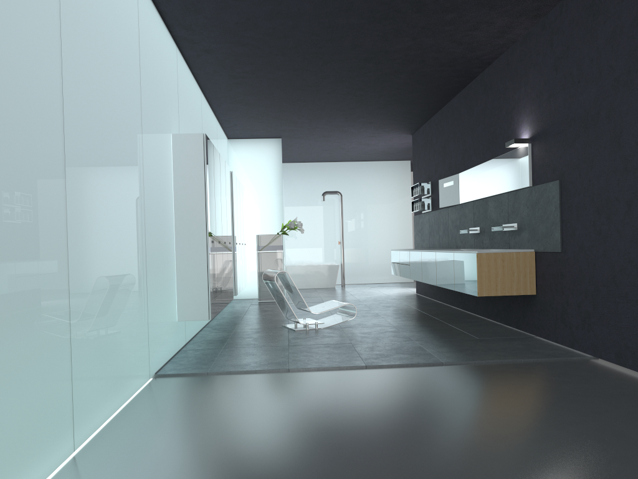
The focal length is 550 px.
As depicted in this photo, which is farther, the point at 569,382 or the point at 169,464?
the point at 569,382

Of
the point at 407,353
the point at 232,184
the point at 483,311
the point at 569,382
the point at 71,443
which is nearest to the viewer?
the point at 71,443

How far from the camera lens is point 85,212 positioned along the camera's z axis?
12.0 feet

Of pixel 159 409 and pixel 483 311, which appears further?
pixel 483 311

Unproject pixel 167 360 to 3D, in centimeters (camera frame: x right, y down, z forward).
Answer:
(-163, 118, 596)

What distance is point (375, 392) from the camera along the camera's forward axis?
4.55m

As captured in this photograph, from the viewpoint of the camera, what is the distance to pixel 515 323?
7.48 metres

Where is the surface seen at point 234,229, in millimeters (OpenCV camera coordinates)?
(-1501, -386, 9823)

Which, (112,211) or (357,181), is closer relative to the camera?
(112,211)

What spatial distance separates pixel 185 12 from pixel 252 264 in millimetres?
7578

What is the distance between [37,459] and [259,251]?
31.0 ft

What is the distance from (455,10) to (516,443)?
189 inches

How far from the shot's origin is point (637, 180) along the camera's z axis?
4.81 metres

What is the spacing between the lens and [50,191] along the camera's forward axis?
3119 mm

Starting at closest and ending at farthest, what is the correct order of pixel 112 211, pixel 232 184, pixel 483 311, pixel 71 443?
pixel 71 443
pixel 112 211
pixel 483 311
pixel 232 184

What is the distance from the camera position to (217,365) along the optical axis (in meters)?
5.68

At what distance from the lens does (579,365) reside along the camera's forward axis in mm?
5306

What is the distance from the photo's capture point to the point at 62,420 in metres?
3.19

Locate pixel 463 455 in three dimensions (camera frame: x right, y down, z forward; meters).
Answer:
(0.82, 1.16, 3.15)

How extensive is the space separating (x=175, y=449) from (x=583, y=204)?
181 inches

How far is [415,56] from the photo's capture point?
7.65m

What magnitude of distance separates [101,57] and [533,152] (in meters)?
5.05

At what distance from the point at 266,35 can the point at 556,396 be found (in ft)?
16.8
